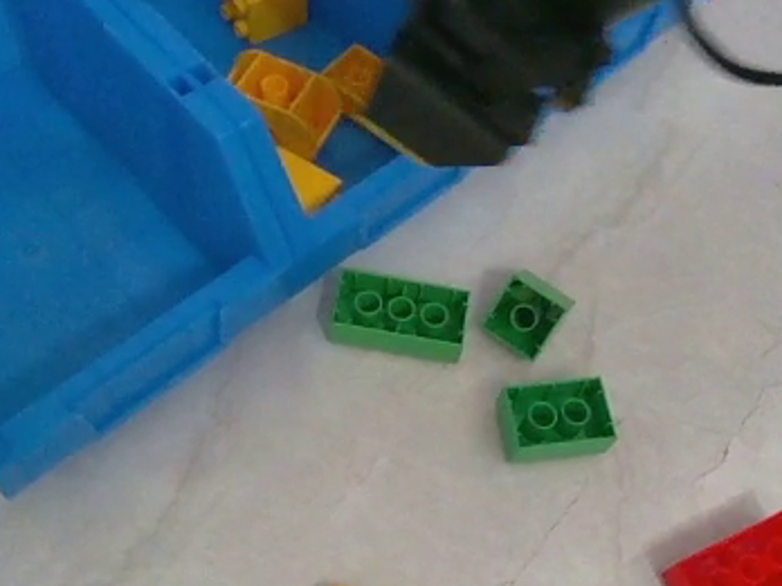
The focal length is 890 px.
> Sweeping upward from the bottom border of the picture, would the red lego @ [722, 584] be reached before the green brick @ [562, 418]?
yes
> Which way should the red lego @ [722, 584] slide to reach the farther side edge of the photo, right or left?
left
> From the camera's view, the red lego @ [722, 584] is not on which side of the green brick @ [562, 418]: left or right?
left
